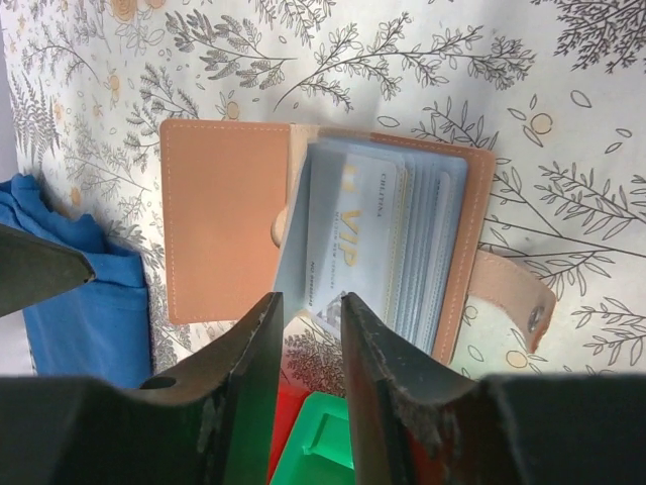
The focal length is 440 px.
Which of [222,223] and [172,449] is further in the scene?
[222,223]

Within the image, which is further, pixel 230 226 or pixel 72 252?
pixel 230 226

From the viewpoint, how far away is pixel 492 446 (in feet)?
0.108

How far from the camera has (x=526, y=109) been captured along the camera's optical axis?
0.164m

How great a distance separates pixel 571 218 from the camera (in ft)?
0.533

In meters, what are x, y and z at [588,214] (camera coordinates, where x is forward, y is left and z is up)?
(0.159, -0.096, 0.010)

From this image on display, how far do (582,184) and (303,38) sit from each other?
0.144 m

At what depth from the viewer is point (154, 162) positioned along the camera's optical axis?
0.325 metres

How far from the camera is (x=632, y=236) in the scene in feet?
0.499

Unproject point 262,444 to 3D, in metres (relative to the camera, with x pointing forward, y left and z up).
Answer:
(0.096, 0.013, -0.045)

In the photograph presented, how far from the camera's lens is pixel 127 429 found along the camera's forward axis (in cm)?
3.7

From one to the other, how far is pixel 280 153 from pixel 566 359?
0.150 meters

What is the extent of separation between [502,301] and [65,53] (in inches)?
15.87

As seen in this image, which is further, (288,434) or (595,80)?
(288,434)

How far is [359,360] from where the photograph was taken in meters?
0.091

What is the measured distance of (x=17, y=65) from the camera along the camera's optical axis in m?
0.444

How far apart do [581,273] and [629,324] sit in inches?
0.93
